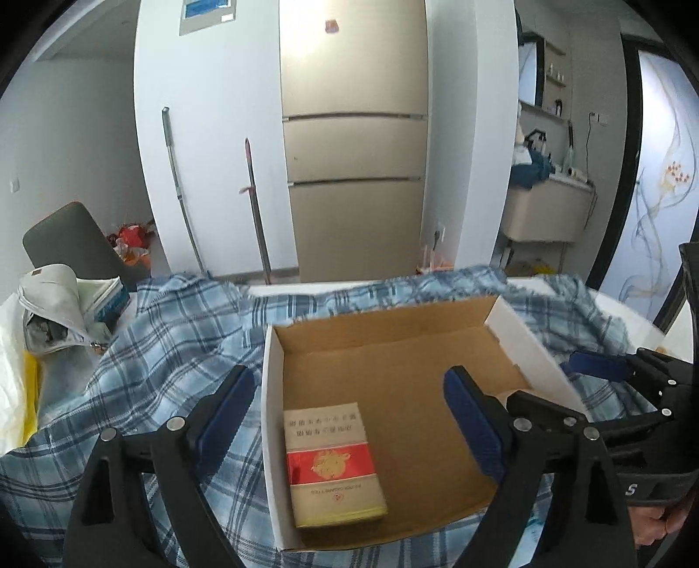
Pick the farther one: the open cardboard box at (393, 350) or the red-and-tan carton at (334, 465).
The open cardboard box.
Is the surface at (355, 399) in front of the surface at (537, 224), as seen from the camera?
Yep.
What distance is there between the open cardboard box at (393, 350) and the red-and-tan carton at (334, 465)?
13.4 cm.
Taking depth into account, what's the distance between the surface at (184, 187) and the surface at (513, 206)?
182.3 cm.
Depth to the surface at (211, 413), please.
7.3 cm.
Can you tell me whether the surface at (184, 187) or the surface at (280, 474) is closer to the camera?
The surface at (280, 474).
Based on this photo, what's the distance between the surface at (355, 399) and the surface at (537, 224)?
151.5 cm.
